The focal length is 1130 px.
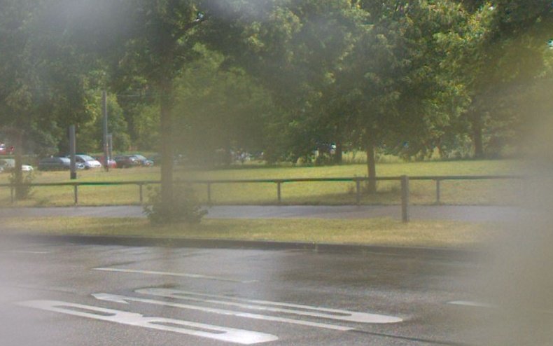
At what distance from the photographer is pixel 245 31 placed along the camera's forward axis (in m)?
23.3

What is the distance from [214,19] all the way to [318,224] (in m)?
4.66

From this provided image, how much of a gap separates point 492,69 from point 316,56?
240 inches

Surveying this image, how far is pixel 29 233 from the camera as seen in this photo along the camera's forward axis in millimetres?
23572

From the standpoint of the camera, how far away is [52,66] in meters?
37.1

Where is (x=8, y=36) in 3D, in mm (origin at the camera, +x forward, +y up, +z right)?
(34380, 4020, -8266)

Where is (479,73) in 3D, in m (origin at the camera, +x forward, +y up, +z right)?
(19.53, 1.61, 3.43)

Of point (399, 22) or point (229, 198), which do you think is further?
point (229, 198)

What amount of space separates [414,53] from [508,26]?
935 centimetres

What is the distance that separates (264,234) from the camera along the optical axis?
21585mm

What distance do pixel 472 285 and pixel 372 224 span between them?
31.5 ft

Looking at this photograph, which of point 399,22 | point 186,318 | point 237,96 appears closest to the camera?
point 186,318

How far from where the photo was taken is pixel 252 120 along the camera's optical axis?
2761 inches

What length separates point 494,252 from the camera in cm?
1701

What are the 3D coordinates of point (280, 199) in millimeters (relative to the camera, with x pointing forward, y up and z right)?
(30553, -674, 89)

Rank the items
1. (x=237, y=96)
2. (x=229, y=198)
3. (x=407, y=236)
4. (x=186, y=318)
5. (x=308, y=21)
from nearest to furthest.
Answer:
1. (x=186, y=318)
2. (x=407, y=236)
3. (x=308, y=21)
4. (x=229, y=198)
5. (x=237, y=96)

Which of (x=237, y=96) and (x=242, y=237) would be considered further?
(x=237, y=96)

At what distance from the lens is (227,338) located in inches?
381

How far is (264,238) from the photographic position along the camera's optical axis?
66.4 feet

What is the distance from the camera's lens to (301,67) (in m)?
24.9

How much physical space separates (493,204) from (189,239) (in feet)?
29.3

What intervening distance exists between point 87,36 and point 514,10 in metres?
11.1

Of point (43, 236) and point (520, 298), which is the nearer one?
point (520, 298)
